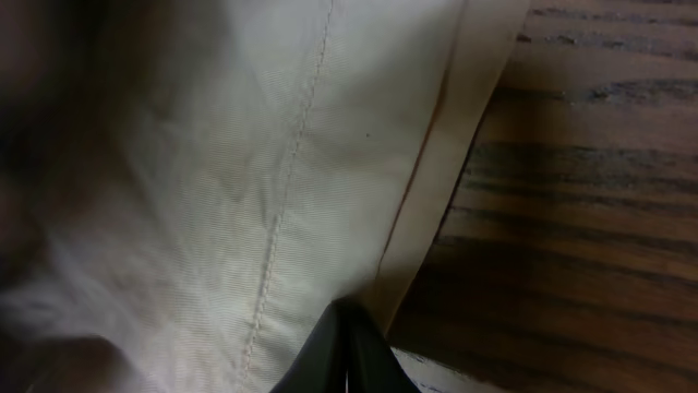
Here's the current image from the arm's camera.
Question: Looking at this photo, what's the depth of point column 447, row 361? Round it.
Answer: Approximately 9 cm.

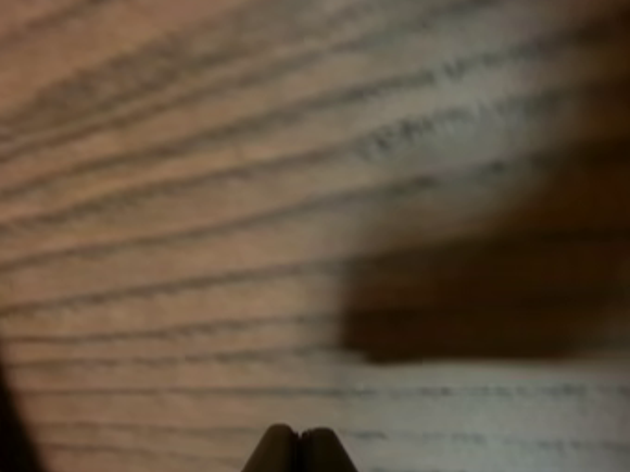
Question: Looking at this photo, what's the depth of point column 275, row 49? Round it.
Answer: Approximately 10 cm.

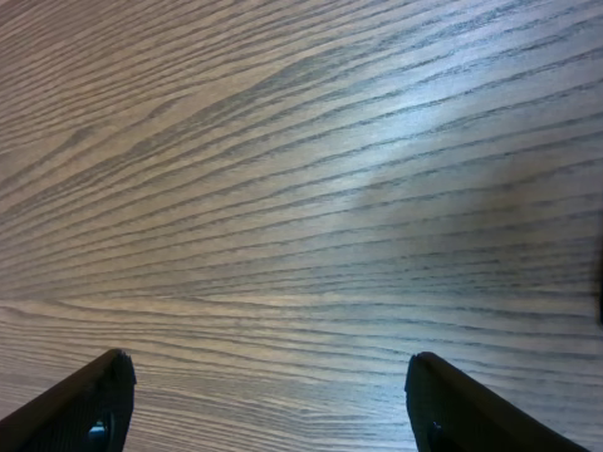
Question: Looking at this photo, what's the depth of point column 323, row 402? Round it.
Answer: Approximately 24 cm.

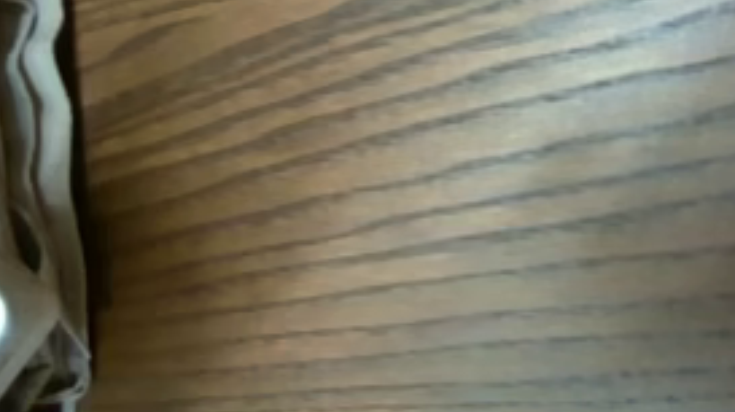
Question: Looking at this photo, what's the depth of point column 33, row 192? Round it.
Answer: Approximately 26 cm.

